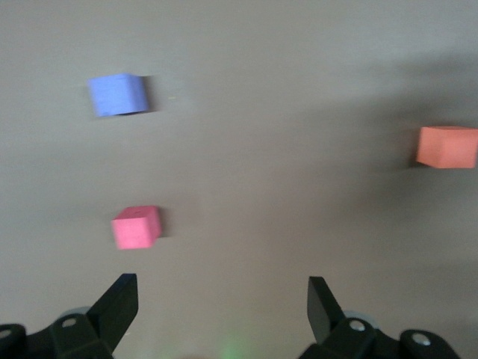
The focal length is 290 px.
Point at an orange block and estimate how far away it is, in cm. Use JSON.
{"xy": [447, 146], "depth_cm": 46.1}
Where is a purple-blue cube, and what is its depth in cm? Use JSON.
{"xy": [116, 94], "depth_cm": 45.0}
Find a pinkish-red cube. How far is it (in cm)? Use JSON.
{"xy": [136, 226], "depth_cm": 51.0}
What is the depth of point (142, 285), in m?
0.613
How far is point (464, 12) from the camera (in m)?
0.460
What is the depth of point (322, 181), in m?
0.541
